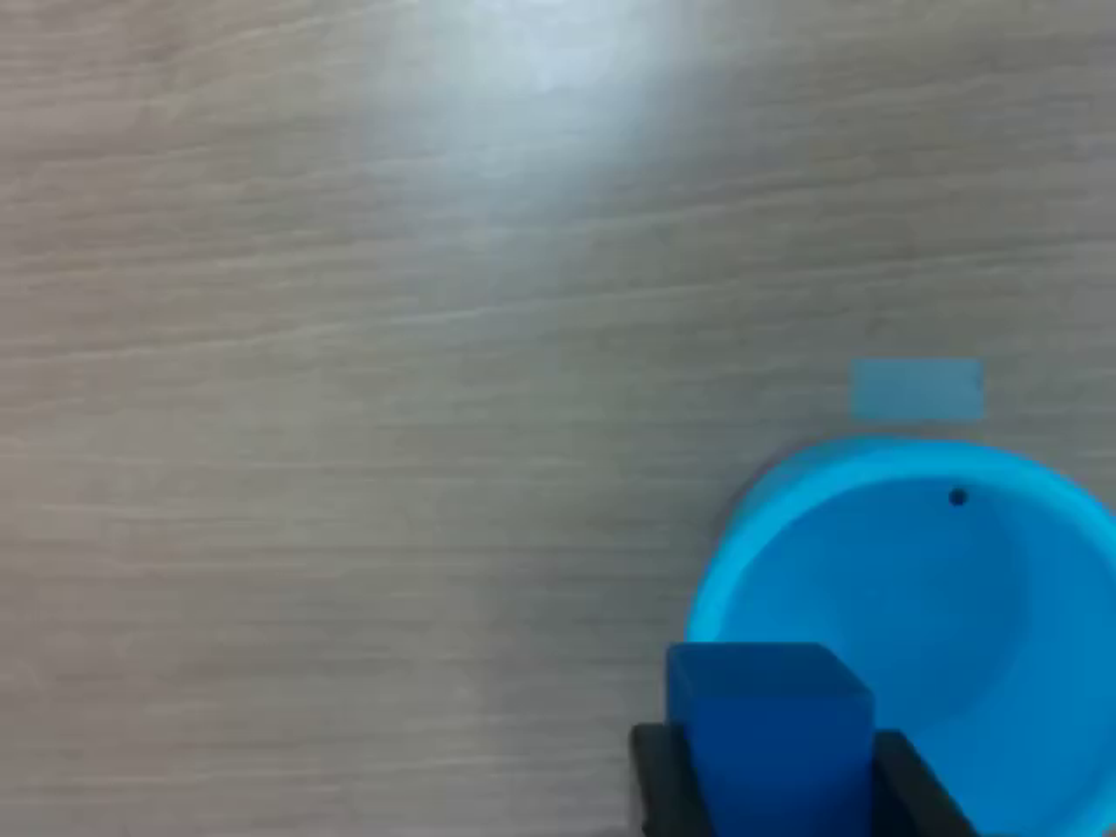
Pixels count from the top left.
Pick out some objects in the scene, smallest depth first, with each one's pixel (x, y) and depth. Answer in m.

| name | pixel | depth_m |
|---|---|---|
| blue bowl | [972, 588] | 0.288 |
| blue tape piece | [935, 389] | 0.290 |

